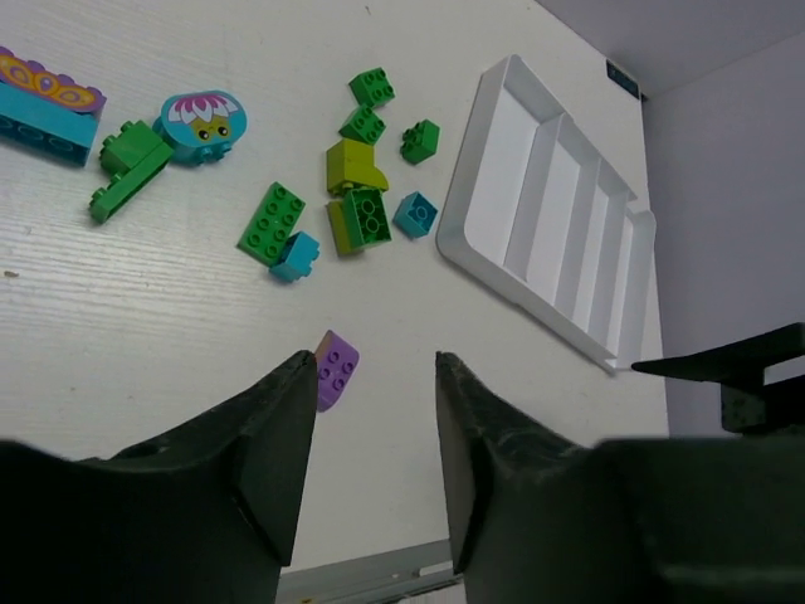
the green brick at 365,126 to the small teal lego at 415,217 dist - 96 mm.
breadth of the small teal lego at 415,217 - 39 mm.
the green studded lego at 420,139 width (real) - 45 mm.
